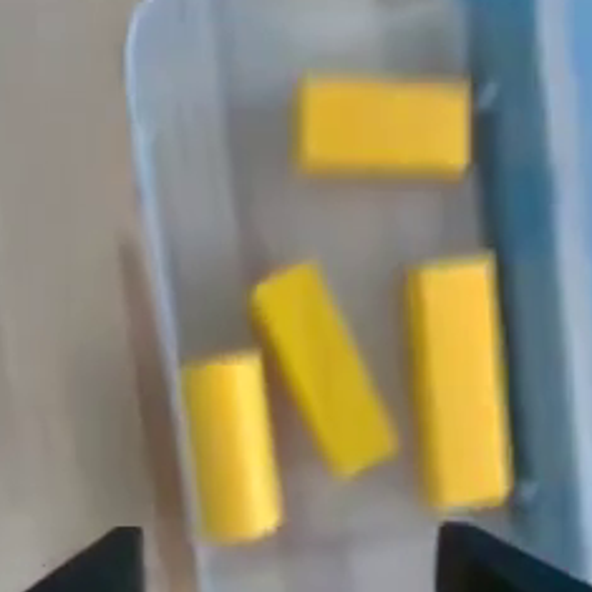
The width of the yellow cube seen at x=384, y=127 is 3 centimetres.
The longest visible dimension of the yellow cube seen at x=384, y=127 is 6 centimetres.
